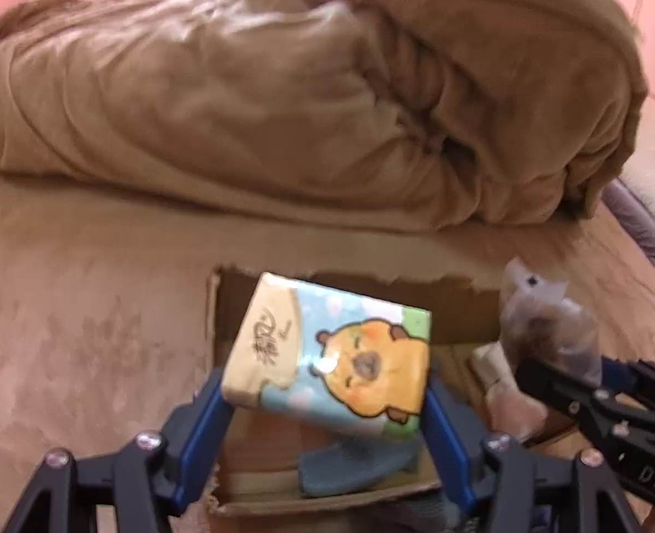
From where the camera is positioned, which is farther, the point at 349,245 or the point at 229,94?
the point at 349,245

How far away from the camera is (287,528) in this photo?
0.15m

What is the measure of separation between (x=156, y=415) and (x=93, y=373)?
2.22 inches

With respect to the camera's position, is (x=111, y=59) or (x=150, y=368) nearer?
(x=150, y=368)

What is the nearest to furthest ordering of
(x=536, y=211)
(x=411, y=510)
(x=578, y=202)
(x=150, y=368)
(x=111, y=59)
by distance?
(x=411, y=510)
(x=150, y=368)
(x=111, y=59)
(x=536, y=211)
(x=578, y=202)

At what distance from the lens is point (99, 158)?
28.1 cm

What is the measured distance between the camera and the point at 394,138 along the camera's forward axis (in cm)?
33.3

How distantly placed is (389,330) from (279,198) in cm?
25.2

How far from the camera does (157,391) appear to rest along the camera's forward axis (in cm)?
18.6

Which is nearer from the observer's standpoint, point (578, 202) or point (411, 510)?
point (411, 510)

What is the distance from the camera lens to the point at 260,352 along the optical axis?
101mm

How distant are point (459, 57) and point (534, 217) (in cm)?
32.3

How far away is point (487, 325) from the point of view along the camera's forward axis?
0.863ft

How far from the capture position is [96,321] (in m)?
0.21

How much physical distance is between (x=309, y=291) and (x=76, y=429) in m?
0.18

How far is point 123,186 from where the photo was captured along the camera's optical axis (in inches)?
12.17

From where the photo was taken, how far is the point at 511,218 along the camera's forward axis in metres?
0.46

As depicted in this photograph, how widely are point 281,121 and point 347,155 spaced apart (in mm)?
72

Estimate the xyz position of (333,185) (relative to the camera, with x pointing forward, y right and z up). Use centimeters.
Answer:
(33.5, 0.6, 8.2)

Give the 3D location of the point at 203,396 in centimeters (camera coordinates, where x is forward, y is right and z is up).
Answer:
(9.5, -3.9, -4.0)

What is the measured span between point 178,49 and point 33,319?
28.3cm

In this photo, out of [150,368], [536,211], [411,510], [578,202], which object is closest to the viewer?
[411,510]

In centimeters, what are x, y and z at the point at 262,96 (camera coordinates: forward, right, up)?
(26.7, -5.6, 15.1)
